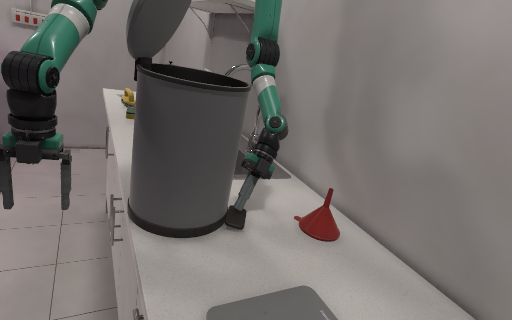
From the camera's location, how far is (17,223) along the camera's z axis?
195.2 cm

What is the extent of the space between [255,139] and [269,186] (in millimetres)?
316

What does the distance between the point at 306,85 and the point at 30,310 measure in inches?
63.24

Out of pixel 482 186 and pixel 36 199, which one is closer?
pixel 482 186

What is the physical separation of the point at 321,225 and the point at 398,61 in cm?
47.3

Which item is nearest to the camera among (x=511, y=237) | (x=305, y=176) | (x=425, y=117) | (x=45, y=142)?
(x=45, y=142)

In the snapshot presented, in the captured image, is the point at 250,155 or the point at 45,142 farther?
the point at 250,155

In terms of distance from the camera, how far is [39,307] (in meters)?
1.447

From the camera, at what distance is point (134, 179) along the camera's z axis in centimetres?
67.7

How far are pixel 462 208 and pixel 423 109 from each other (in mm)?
243

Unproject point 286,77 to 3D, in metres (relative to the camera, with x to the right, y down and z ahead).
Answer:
(0.124, -0.336, 1.243)

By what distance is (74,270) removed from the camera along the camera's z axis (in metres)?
1.693

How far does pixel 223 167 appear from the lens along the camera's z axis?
2.206 feet

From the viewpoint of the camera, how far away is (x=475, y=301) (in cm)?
63.4

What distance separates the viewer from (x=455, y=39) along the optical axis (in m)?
0.673

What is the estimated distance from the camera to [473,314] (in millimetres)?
637

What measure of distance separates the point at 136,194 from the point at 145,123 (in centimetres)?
16.9

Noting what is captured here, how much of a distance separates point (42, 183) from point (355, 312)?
2.656 m

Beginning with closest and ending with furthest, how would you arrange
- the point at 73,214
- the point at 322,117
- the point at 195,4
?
the point at 322,117
the point at 195,4
the point at 73,214

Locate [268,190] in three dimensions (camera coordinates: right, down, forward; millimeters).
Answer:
(41, 101, 1012)

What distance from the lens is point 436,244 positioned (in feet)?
2.314

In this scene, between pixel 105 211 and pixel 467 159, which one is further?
pixel 105 211

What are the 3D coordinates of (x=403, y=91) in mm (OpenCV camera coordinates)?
(378, -176, 783)
